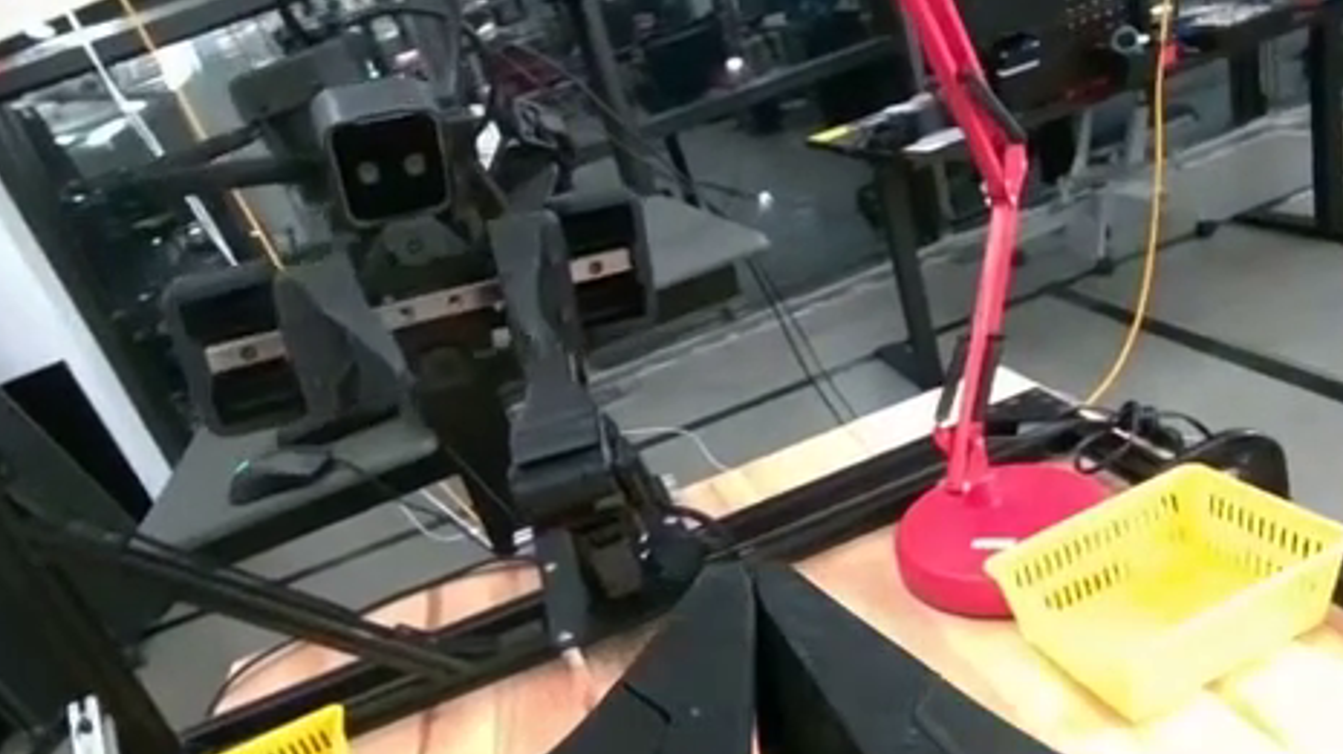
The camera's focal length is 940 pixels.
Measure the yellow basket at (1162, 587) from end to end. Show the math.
Real span ≈ 16.4 cm
Opposite edges: (1043, 652), (1319, 514)
Span in the image = √((1319 - 1043)² + (652 - 514)²) = 309 px
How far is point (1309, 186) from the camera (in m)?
3.429
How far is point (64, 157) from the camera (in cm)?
330.8
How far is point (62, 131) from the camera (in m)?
3.284
